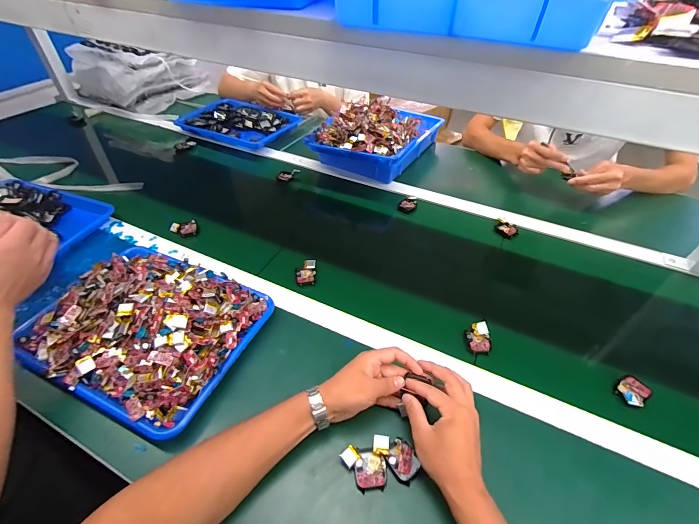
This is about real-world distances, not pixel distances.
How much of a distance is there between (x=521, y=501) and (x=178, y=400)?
0.434 meters

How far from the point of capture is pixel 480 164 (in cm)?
101.3

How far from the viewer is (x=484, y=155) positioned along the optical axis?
1.007 metres

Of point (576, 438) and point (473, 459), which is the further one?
point (576, 438)

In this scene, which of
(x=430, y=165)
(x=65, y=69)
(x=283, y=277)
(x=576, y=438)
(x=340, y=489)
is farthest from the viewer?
(x=65, y=69)

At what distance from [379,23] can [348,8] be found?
2.8 centimetres

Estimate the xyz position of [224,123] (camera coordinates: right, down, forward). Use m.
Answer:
(-0.367, -0.410, 1.026)

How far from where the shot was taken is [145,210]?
2.471 ft

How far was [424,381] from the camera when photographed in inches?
17.50

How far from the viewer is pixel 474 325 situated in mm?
566

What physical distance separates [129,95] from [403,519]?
1.344 meters

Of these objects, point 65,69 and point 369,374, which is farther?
point 65,69

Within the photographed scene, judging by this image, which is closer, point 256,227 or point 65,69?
point 65,69

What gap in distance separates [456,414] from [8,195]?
946 millimetres

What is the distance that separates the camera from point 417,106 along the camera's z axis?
2.443 metres

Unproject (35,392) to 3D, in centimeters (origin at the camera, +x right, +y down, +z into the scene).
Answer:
(-49.9, 20.8, 55.4)

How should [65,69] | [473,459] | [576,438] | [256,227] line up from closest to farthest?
[473,459]
[576,438]
[65,69]
[256,227]

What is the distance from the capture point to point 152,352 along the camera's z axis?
1.522 feet

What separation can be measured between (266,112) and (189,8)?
74.1 centimetres

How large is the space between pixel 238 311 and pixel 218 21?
37.7 cm

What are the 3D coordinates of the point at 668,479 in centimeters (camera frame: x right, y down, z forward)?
(39.0, 26.6, 42.7)

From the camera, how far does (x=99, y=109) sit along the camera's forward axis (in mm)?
1157

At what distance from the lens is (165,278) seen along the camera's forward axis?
1.817 ft
